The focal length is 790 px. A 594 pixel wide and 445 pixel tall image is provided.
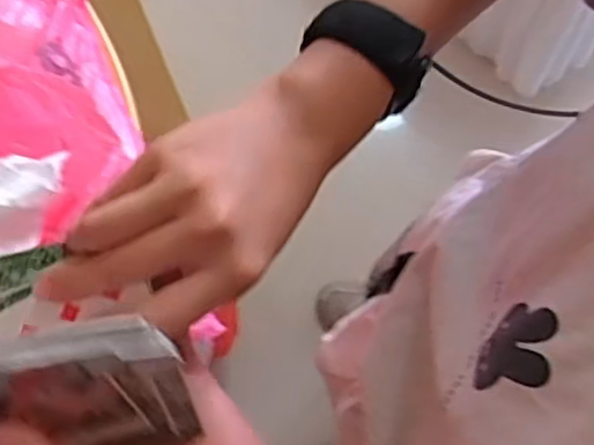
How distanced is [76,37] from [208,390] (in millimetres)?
474

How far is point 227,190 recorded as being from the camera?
0.32 m

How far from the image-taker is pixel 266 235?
1.072 ft

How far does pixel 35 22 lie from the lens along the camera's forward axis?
0.67 metres

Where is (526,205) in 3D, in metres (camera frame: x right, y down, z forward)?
(0.101, -0.008, 0.352)

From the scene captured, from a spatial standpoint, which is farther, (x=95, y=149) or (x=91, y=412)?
(x=95, y=149)

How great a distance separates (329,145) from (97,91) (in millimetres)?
390

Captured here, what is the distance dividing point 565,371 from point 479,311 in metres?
0.08

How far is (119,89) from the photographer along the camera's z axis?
0.72m

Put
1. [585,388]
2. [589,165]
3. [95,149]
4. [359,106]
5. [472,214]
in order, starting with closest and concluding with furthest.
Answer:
[585,388] < [589,165] < [359,106] < [472,214] < [95,149]

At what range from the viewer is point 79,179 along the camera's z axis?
0.64 meters

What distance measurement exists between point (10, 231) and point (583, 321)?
1.353 ft

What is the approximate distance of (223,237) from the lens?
31.3 cm

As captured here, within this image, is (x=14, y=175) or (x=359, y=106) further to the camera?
(x=14, y=175)

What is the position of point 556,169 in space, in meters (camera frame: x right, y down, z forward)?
(0.109, -0.023, 0.334)

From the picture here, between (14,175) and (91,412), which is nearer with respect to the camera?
(91,412)

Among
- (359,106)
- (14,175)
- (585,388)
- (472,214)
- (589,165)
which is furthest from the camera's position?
(14,175)

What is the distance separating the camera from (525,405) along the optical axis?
0.960 ft

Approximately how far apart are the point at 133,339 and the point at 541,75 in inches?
49.51

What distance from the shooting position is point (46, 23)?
2.195 feet

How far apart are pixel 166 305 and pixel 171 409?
42mm

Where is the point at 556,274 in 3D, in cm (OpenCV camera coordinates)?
(9.8, 2.0, 30.4)

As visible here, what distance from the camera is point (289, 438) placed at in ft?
4.74
